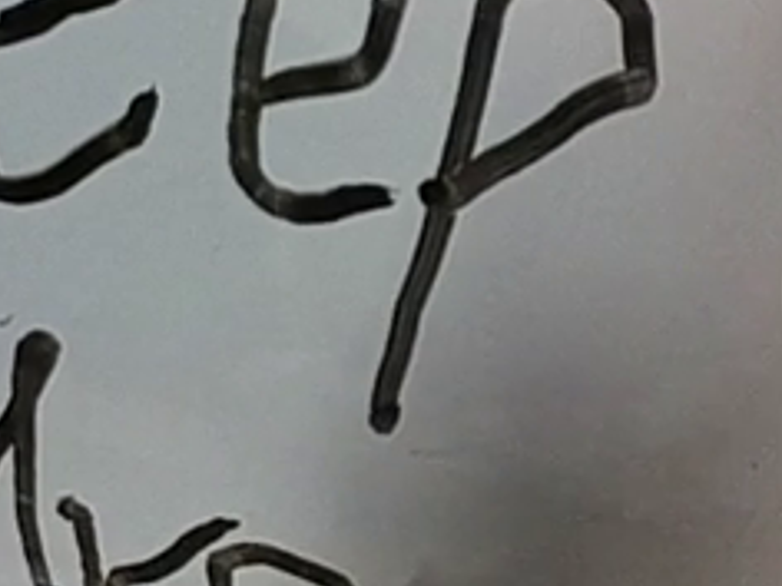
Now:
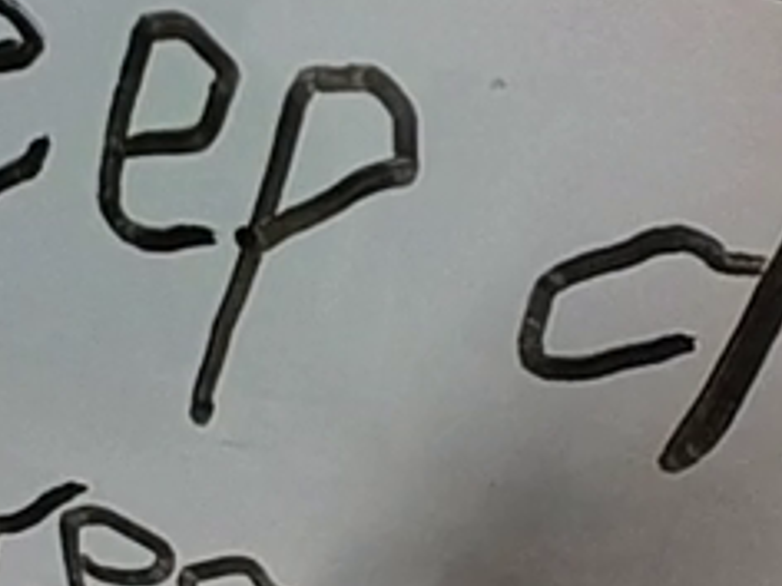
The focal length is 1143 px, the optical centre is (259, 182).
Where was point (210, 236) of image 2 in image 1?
[385, 196]
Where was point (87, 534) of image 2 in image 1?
[243, 577]
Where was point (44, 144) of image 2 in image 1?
[150, 99]
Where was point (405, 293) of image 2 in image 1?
[646, 242]
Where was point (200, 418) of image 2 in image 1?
[383, 426]
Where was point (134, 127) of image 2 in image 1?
[271, 64]
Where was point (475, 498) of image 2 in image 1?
[733, 482]
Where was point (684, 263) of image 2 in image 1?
out of view
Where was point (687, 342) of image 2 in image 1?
out of view
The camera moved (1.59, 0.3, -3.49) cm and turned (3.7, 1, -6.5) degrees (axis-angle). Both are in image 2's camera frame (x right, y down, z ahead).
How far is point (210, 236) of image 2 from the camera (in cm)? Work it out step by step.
In image 1: (385, 196)
Lens distortion: small
With the camera's turn undone = (385, 196) rotated by (-3.7, -1, 6.5) degrees = (359, 283)
Parallax in x = 359 - 210 = 149 px
Pixels from centre = 359 - 259 = 100 px
Depth = (focal length × move right - pixels from centre × move ahead) / parallax = (1143 × 1.59 - 100 × (-3.49)) / 149 = (1817.37 - (-349)) / 149 = 2166.37 / 149 = 14.5 cm
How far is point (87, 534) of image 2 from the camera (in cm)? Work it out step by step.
In image 1: (243, 577)
Lens distortion: too large to triangulate
Depth ≈ 16.7 cm
